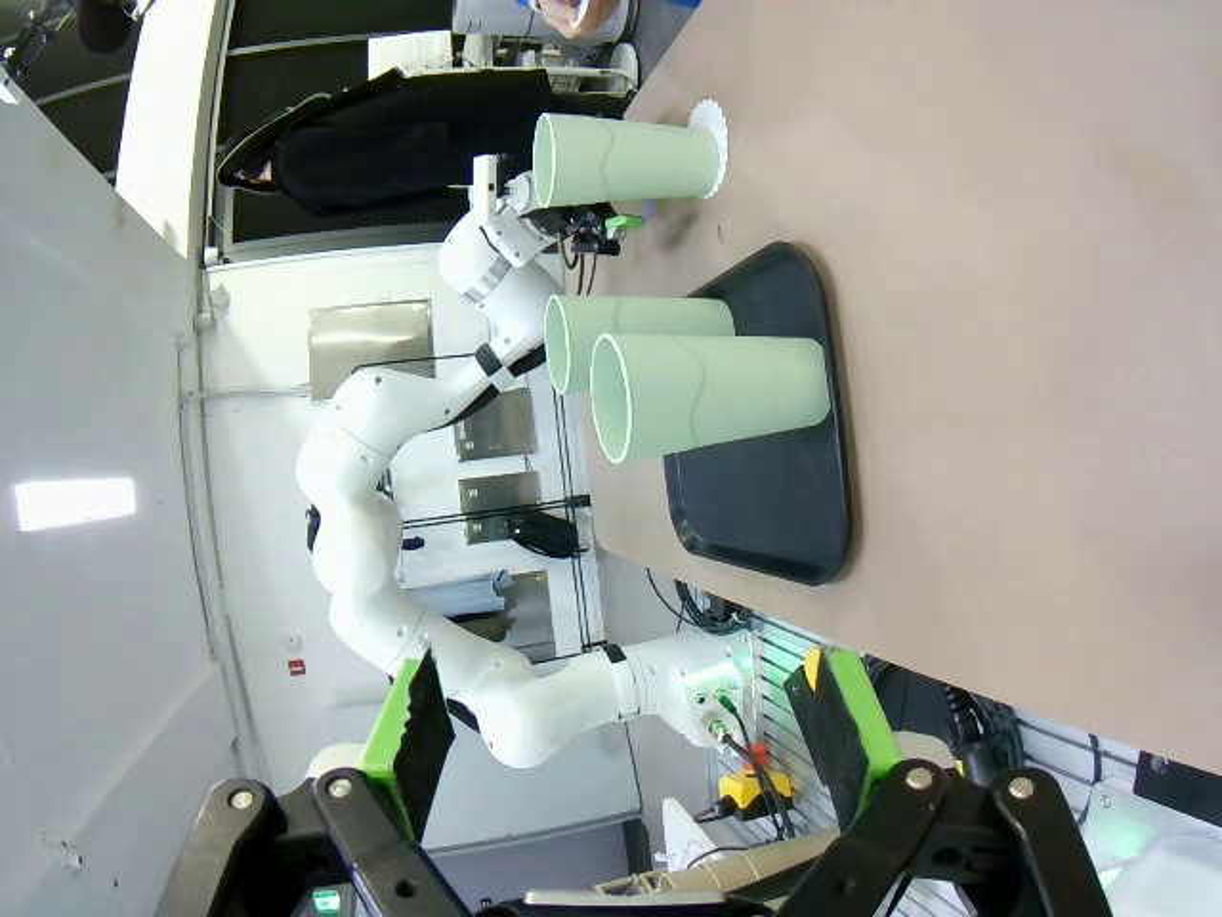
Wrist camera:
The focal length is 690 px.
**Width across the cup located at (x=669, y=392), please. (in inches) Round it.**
Just about 3 inches.

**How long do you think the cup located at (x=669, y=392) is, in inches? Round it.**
I'd put the cup located at (x=669, y=392) at 7 inches.

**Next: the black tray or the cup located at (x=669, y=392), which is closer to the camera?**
The cup, I think.

